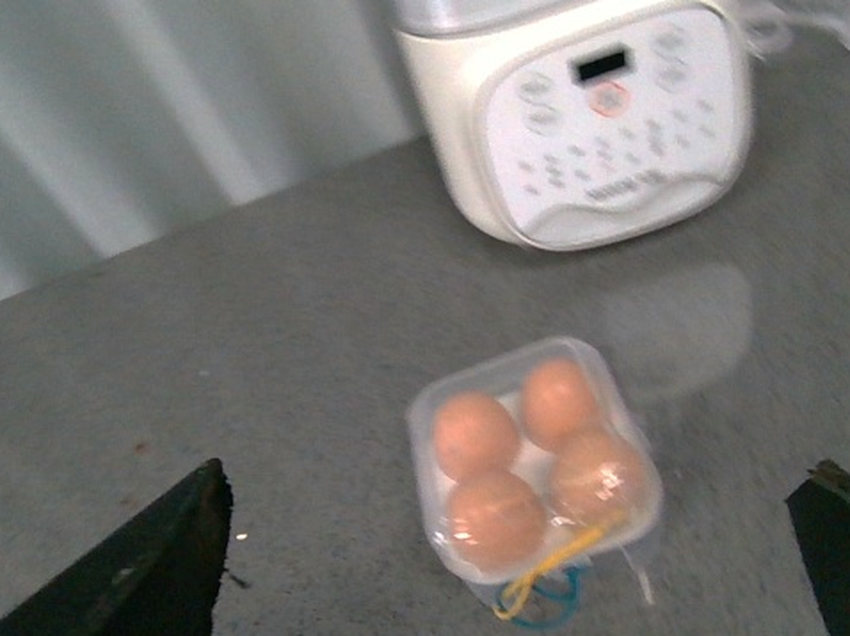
> In this picture, how far from the camera is the top egg at (559, 398)? [millimetres] A rough figure will do. Number only.
325
> In this picture, how far from the camera is the white kitchen machine at (575, 52)? [millimetres] A rough figure will do. Number only.
371
> In image space from the wrist cam, does the gripper go up or down toward the white kitchen machine at (575, 52)?
up
> Does aligning the hand with the top egg at (559, 398) involve moving right? Yes or no?
yes
